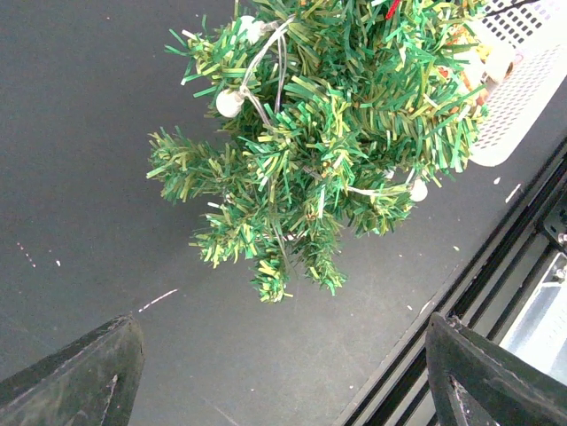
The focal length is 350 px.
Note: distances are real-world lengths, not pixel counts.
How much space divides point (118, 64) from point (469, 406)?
1.512 feet

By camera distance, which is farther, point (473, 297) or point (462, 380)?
point (473, 297)

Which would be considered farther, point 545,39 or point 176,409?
point 545,39

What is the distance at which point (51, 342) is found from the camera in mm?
319

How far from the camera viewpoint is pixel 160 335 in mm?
342

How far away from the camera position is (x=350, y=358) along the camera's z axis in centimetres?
38.2

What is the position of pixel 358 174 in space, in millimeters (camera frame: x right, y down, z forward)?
(42, -24, 201)

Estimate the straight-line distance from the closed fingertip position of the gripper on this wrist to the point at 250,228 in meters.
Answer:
0.104

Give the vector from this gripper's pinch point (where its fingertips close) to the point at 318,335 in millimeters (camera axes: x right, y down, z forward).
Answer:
(36, 98, 284)

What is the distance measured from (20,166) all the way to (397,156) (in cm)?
36.6

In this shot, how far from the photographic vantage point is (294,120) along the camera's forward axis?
16.2cm

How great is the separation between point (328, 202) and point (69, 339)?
0.290 m

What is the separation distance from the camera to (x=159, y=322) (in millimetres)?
345

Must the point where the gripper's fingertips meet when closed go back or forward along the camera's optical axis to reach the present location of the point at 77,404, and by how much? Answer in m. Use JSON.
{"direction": "back", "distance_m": 0.028}

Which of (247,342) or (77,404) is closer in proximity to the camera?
(77,404)

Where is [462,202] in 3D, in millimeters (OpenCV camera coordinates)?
(244, -17, 474)

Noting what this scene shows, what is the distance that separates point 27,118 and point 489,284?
1.904 ft

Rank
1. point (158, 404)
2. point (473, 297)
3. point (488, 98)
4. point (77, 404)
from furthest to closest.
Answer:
point (488, 98) → point (473, 297) → point (158, 404) → point (77, 404)

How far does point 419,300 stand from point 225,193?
32.5 centimetres

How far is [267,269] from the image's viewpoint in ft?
0.749

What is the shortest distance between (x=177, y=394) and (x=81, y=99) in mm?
329

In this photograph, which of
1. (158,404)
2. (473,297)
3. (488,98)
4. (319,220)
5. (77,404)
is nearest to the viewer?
(77,404)

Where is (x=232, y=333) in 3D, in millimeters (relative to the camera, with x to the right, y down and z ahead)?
(-54, 122, 359)

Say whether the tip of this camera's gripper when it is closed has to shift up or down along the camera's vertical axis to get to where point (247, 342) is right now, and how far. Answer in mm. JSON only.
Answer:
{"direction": "down", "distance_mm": 98}

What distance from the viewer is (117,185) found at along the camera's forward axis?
36.9 centimetres

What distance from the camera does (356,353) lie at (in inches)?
15.16

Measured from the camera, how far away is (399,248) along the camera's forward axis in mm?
431
